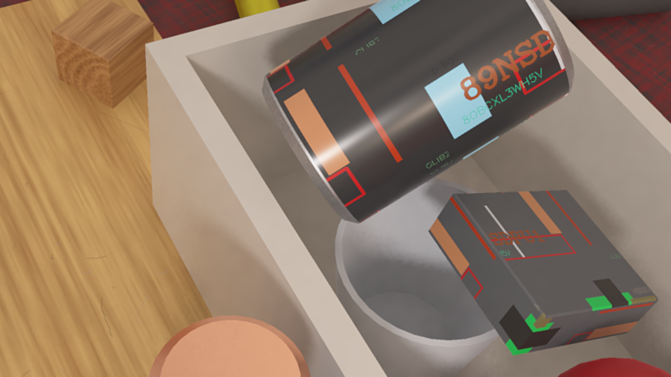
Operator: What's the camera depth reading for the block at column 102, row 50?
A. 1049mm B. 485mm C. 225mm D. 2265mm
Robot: B
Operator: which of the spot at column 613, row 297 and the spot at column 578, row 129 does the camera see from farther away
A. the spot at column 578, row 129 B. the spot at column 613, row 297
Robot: A
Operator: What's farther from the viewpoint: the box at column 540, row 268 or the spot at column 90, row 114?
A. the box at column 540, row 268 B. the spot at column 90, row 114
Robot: B
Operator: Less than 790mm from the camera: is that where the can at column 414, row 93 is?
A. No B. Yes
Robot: B
